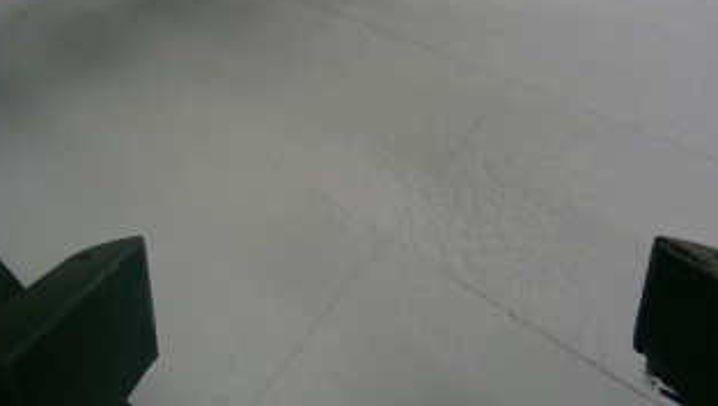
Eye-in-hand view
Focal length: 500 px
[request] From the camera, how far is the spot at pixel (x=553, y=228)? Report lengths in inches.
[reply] 7.4
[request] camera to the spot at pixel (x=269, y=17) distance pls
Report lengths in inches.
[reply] 11.0
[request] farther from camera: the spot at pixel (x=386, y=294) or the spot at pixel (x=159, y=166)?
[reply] spot at pixel (x=159, y=166)
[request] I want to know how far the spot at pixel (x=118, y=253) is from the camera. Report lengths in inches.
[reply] 3.4
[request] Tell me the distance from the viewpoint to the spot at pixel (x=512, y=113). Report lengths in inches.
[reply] 8.5
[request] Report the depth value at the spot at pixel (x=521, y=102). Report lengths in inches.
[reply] 8.6
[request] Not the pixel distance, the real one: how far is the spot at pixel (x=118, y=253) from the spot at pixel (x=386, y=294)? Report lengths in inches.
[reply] 4.6
